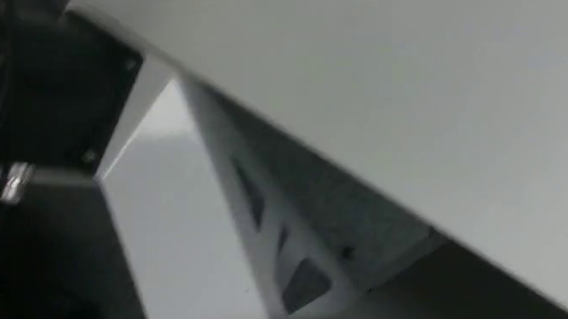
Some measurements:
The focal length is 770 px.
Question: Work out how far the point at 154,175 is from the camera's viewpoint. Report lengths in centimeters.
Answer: about 51.2 cm

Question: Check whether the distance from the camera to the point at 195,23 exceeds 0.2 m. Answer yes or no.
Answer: yes

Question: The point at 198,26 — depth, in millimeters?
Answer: about 492 mm

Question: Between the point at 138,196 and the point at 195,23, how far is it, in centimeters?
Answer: about 12.0 cm

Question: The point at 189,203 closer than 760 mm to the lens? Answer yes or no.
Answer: yes

